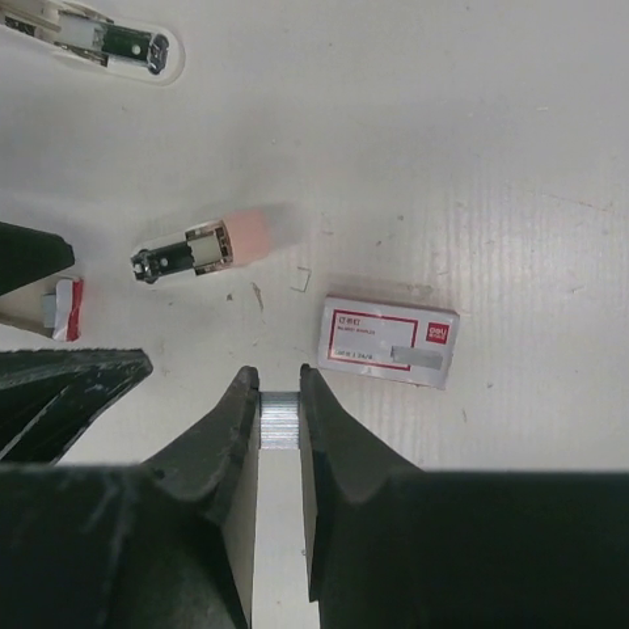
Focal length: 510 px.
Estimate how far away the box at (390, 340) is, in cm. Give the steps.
True span ~ 6.6 cm
Edge pixels: (322, 329), (452, 350)
Apparent span = sqrt((452 - 322)**2 + (350 - 329)**2) = 132 px
Depth = focal length * true span / apparent span = 510 * 6.6 / 132 = 25.5 cm
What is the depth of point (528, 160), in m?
0.244
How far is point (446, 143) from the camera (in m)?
0.250
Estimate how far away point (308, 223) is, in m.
0.269
